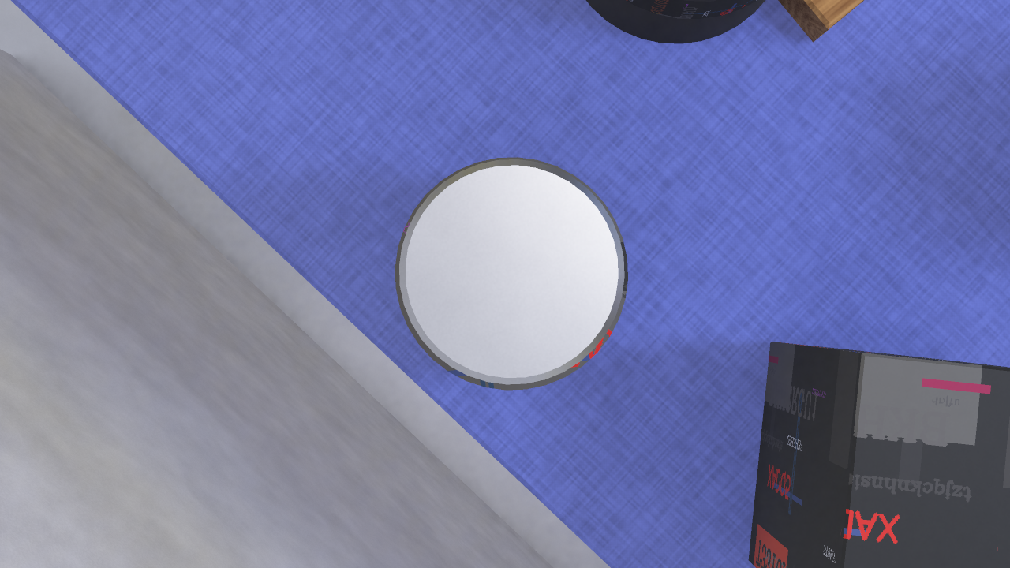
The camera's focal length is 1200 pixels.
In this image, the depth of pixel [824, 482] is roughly 36.4 cm.
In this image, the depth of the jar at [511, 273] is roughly 35.1 cm.
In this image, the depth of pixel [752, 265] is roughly 46.0 cm.
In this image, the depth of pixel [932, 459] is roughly 34.0 cm.
